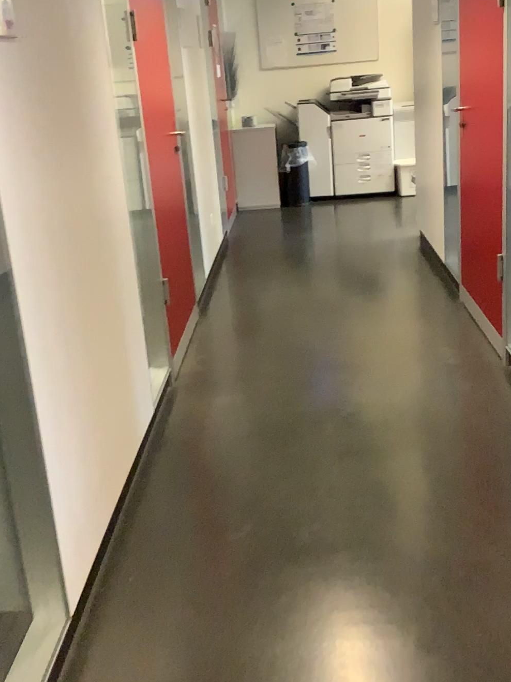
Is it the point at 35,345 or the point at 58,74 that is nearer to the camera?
the point at 35,345

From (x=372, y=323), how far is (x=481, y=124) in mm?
1160

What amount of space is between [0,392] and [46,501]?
28 centimetres

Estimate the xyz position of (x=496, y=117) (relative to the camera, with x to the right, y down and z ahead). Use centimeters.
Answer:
(104, -96, 350)

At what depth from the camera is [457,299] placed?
461cm

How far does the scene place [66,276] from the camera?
228 cm

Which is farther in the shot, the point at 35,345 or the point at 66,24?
the point at 66,24

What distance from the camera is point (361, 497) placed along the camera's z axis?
8.93ft

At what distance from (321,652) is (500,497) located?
0.89m

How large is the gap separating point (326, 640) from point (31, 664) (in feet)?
2.34

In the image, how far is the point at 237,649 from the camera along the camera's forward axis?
2.09 m

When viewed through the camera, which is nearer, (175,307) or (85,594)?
(85,594)

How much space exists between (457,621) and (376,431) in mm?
1102

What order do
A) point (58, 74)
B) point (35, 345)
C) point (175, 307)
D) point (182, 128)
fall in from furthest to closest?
1. point (182, 128)
2. point (175, 307)
3. point (58, 74)
4. point (35, 345)

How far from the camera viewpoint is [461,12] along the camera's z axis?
3.92 metres

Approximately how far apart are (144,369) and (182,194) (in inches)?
51.2

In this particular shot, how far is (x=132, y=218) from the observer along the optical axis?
347 centimetres

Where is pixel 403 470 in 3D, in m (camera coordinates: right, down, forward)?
(0.51, 0.44, 2.86)

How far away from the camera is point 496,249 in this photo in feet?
11.9

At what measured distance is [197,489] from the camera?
9.44ft

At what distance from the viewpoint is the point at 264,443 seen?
3161 mm

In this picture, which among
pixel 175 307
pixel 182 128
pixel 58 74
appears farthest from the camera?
pixel 182 128

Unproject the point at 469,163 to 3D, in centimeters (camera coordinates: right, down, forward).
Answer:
(105, -87, 400)
